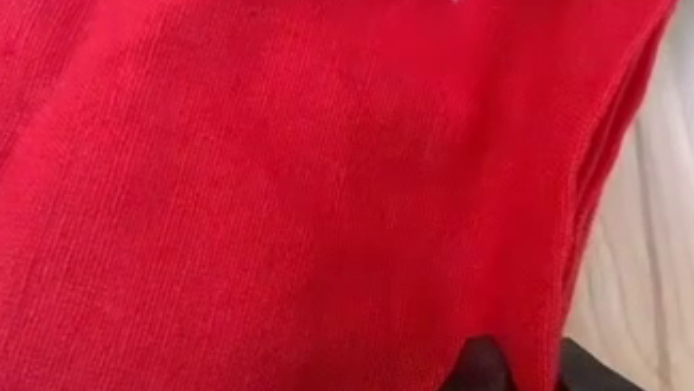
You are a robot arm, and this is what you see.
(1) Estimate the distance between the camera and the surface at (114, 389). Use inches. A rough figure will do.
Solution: 4 inches
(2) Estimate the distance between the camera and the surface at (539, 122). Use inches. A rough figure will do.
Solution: 5 inches
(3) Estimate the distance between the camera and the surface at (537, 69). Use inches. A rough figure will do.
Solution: 5 inches
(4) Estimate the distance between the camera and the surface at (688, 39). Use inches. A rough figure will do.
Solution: 7 inches
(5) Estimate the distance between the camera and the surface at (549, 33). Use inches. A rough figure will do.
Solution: 5 inches
